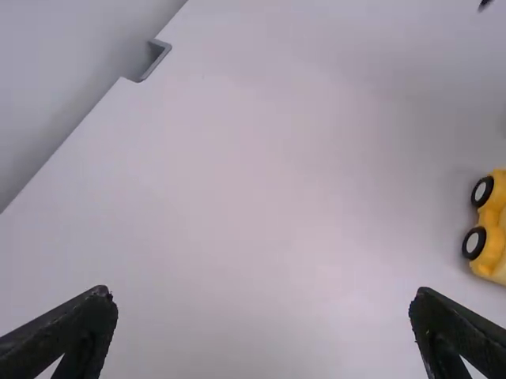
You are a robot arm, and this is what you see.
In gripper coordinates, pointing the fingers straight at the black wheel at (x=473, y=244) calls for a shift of 17 centimetres right and 7 centimetres down.
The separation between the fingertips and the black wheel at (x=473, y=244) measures 23 centimetres.
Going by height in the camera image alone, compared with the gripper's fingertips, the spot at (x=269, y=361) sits lower.
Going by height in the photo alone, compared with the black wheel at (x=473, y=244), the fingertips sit lower.
